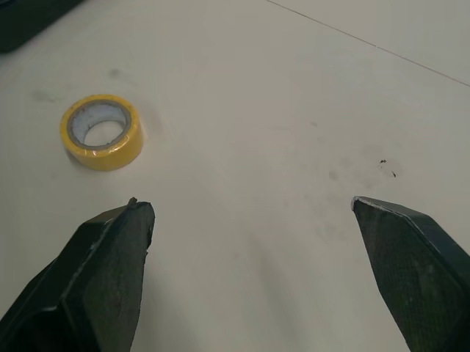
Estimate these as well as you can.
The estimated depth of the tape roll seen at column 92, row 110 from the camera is 187 mm.
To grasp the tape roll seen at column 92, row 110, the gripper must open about 45 mm.
